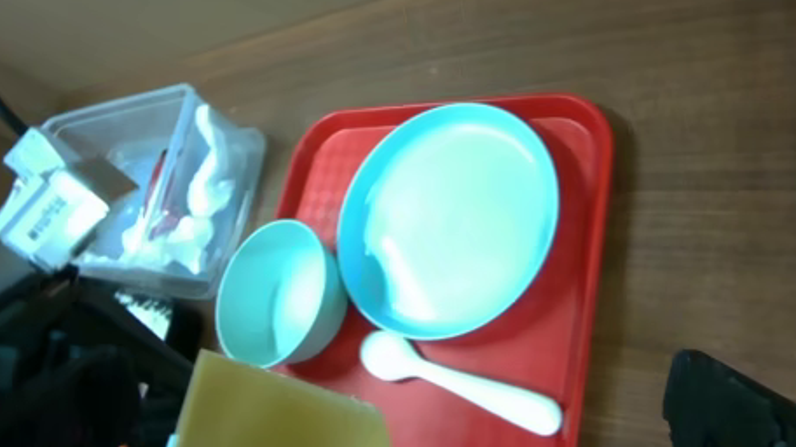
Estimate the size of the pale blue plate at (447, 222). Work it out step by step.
Physical span ≈ 18.4 cm
Edge pixels: (360, 309), (535, 134)
Apparent span = √((535 - 360)² + (309 - 134)²) = 247 px
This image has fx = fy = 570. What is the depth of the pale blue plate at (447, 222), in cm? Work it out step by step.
Depth = focal length × physical span / apparent span = 570 × 18.4 / 247 = 42.5 cm
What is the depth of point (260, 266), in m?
0.49
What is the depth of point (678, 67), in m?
0.39
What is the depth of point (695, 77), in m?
0.38
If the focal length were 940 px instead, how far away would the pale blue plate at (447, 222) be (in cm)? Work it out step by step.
Depth = focal length × physical span / apparent span = 940 × 18.4 / 247 = 70.0 cm
